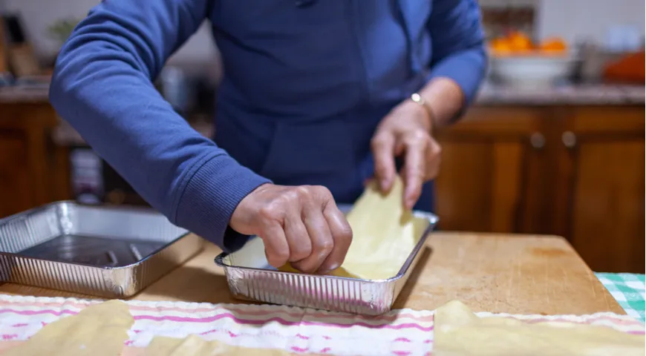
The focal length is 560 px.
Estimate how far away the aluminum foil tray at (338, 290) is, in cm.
60.1
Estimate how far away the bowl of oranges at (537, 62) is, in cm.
188.0
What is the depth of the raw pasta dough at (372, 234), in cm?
79.2
